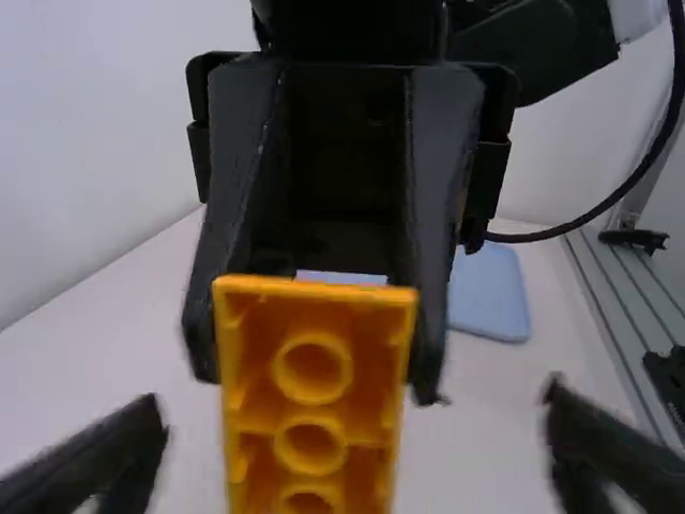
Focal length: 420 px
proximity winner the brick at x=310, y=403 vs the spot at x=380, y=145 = The brick at x=310, y=403.
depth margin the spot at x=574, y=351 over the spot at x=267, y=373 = 45.7 centimetres.
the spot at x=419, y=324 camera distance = 6.7 centimetres.
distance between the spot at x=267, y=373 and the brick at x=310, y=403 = 0.9 centimetres.
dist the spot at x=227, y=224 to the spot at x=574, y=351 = 55.8 centimetres.
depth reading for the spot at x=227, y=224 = 7.9 centimetres.
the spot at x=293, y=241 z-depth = 13.6 centimetres.
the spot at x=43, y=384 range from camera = 38.6 centimetres.
